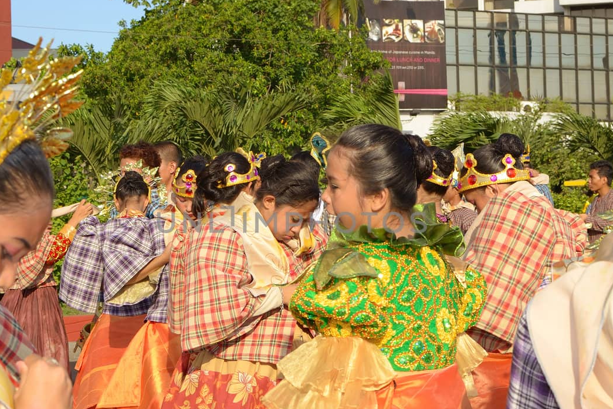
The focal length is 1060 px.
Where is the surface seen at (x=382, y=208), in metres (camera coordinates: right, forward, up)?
(0.24, 3.34, -0.01)

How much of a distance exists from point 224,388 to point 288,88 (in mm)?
21941

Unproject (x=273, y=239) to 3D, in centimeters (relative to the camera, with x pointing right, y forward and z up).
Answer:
(-15, 474, -16)

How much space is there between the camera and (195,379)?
15.1ft

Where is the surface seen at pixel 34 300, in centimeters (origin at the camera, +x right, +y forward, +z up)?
(-182, 705, -65)

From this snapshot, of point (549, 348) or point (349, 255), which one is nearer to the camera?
point (549, 348)

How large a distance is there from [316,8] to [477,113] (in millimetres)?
11160

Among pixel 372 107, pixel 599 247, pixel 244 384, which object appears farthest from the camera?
pixel 372 107

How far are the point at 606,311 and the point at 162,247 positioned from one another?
4.33 m

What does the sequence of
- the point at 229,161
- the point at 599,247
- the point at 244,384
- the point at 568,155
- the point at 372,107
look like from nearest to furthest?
the point at 599,247 < the point at 244,384 < the point at 229,161 < the point at 372,107 < the point at 568,155

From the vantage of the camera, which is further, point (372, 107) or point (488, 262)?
point (372, 107)

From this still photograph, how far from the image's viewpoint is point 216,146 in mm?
14120

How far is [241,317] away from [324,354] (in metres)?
1.21

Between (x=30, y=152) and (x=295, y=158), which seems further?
(x=295, y=158)

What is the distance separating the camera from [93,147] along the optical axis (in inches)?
533

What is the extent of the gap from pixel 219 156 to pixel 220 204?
11.5 inches

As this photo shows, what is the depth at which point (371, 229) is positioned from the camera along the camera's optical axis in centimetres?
324

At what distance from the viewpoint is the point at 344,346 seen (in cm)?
309

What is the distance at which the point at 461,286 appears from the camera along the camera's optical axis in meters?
3.58

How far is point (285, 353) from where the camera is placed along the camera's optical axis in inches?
174

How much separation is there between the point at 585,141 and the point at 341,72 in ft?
32.0

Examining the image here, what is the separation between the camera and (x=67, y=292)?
6264 millimetres

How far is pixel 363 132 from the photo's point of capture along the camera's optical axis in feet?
11.1
